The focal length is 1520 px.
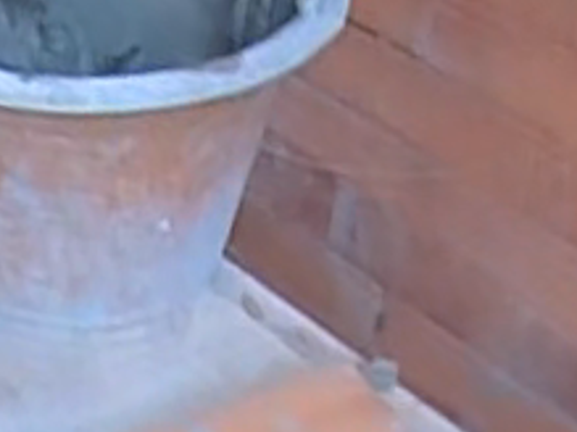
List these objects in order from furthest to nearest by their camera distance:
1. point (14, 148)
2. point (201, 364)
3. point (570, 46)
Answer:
point (570, 46) > point (201, 364) > point (14, 148)

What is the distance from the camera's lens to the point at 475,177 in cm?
106.3

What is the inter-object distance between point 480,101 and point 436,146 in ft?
0.200

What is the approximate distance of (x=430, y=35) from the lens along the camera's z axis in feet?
3.415

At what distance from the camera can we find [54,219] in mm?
716

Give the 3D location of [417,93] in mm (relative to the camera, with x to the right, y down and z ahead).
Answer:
(88, -85, 1071)

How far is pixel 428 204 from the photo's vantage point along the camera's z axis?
3.628 ft

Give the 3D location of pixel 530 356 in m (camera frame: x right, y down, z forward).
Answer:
(0.165, 0.097, 1.078)

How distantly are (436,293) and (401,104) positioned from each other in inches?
5.73

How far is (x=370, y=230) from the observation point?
1.151 metres

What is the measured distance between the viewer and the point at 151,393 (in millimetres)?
750

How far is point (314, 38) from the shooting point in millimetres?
709

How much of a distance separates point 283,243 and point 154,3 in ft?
1.216

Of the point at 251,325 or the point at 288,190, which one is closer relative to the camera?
the point at 251,325

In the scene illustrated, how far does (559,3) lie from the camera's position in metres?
0.958

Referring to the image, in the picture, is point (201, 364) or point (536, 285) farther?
point (536, 285)

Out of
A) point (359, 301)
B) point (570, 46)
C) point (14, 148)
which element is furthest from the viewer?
point (359, 301)

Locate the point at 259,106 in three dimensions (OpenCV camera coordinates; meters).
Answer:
(-0.014, -0.053, 0.738)

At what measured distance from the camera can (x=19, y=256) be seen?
0.740 metres

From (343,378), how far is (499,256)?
351 mm

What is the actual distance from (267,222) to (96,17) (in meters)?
0.382

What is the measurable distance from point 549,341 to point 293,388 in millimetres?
371

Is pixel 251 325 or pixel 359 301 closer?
pixel 251 325
